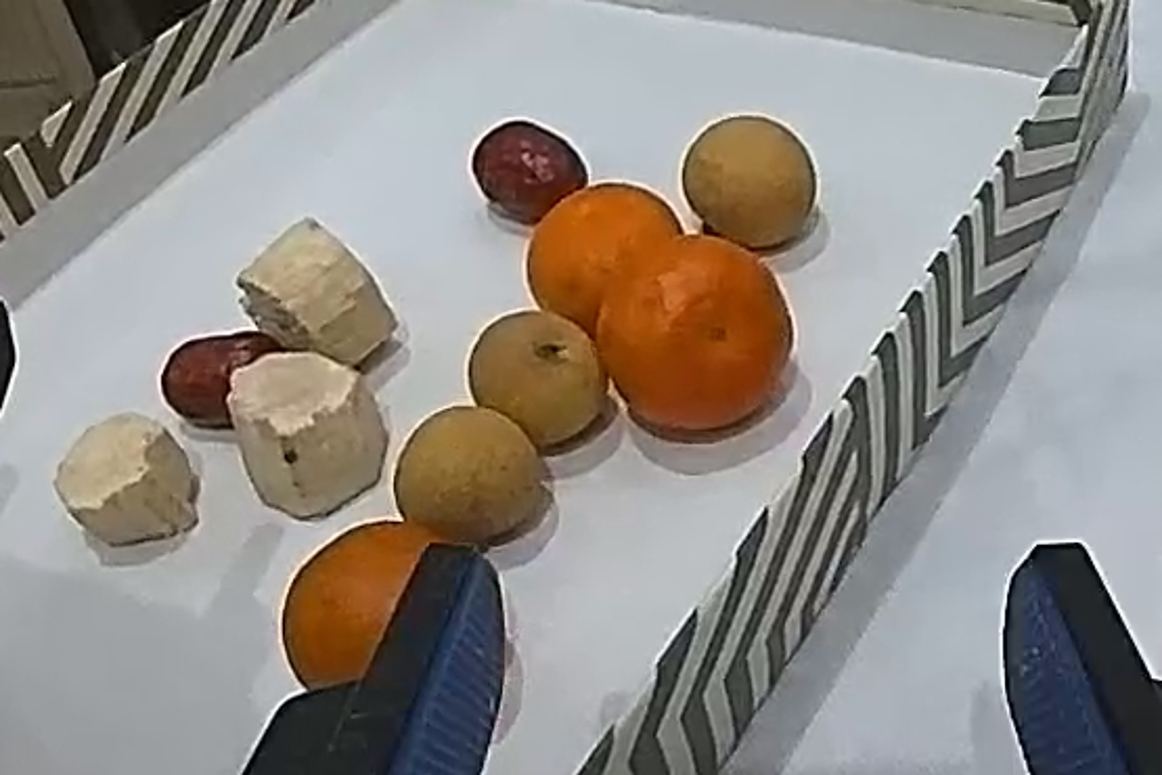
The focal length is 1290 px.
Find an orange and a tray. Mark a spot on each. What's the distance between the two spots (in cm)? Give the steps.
Orange: pixel (694, 340), depth ≈ 21.6 cm
Tray: pixel (949, 76), depth ≈ 30.3 cm
Offset in the image plane ≈ 8.1 cm
Depth offset = 30.3 - 21.6 = 8.7 cm
Distance = √(offset in the image plane² + depth offset²) = √(8.1² + 8.7²) = 11.9 cm
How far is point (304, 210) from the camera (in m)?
0.304
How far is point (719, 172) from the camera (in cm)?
25.6
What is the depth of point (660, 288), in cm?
21.9
